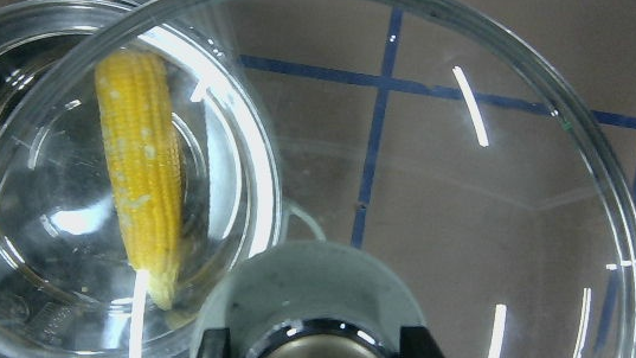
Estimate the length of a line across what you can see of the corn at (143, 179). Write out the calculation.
Actual size ≈ 4.3 cm
Edges: (112, 184), (180, 174)
Apparent size = √((180 - 112)² + (184 - 174)²) = 69 px
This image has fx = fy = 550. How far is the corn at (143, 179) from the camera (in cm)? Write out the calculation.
Distance from the camera = focal length × actual size / apparent size = 550 × 4.3 / 69 = 34.3 cm
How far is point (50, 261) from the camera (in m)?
0.353
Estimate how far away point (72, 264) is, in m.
0.355
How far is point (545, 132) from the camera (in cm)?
45.8
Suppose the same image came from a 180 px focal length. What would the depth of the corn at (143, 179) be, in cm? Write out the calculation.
Distance from the camera = focal length × actual size / apparent size = 180 × 4.3 / 69 = 11.2 cm
